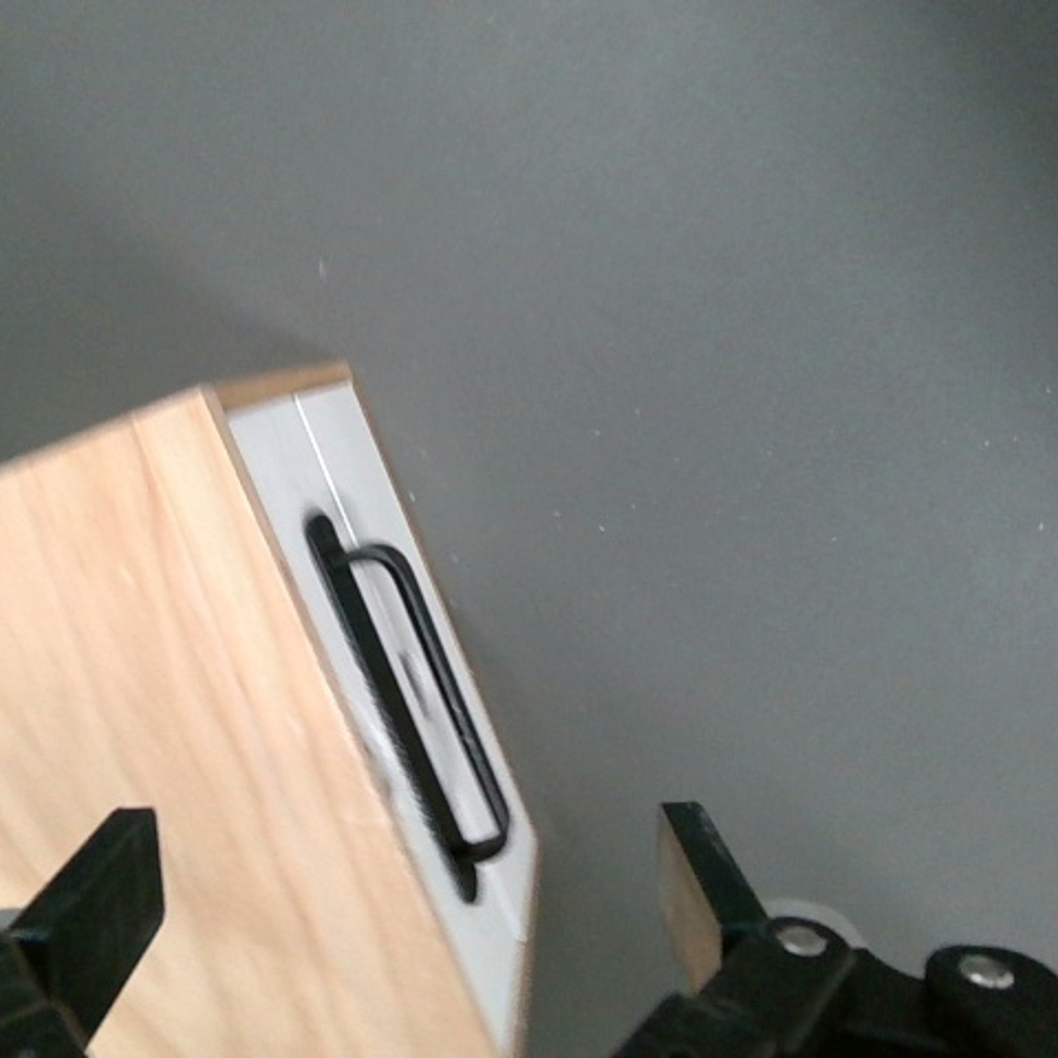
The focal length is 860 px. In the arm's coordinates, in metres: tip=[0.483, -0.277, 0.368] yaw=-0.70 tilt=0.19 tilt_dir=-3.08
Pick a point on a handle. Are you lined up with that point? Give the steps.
Handle: at (466, 854)
Going straight down, the gripper lands at: (533, 503)
Gap right in the picture ≈ -0.025 m
Gap up in the picture ≈ -0.148 m
Picture right, in the arm's axes = (cos(yaw), sin(yaw)) = (cos(-0.70), sin(-0.70)) = (0.765, -0.644)
Picture up, in the arm's axes = (-sin(yaw), cos(yaw)) = (0.644, 0.765)
Move = gap right * picture right + gap up * picture up = -0.025 * (0.765, -0.644) + (-0.148) * (0.644, 0.765) = (-0.114, -0.097) m
Goal = tip + move = (0.483, -0.277) + (-0.114, -0.097) = (0.369, -0.374) m
Distance to move = sqrt((-0.114)^2 + (-0.097)^2) = 0.150 m
Lined up (within 0.02 m)? 0.150 >= 0.02, so no
